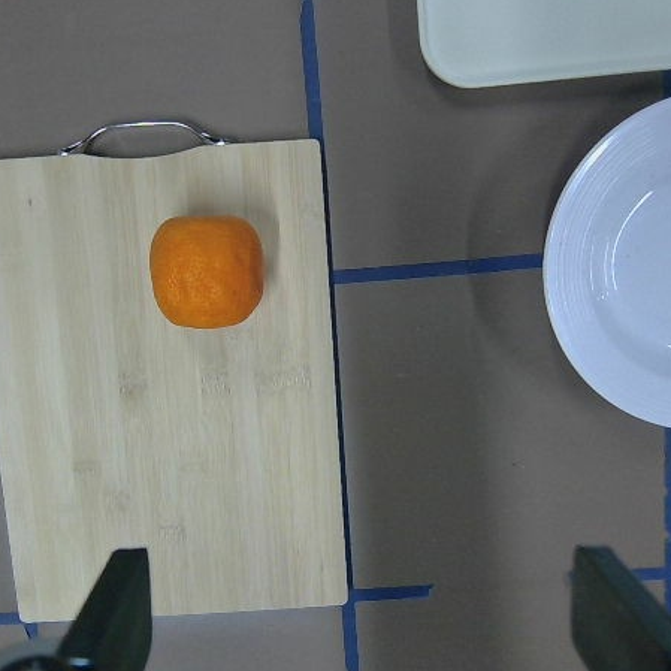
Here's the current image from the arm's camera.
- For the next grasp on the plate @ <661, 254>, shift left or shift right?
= right
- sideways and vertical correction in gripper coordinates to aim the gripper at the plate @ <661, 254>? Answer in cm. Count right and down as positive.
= (23.2, -6.4)
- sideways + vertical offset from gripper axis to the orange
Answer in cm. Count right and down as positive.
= (-7.0, -6.2)
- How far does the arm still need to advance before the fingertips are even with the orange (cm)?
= 25.1
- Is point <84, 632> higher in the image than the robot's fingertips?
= no
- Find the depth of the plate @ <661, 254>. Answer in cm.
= 47.5
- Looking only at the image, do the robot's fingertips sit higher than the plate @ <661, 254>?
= no
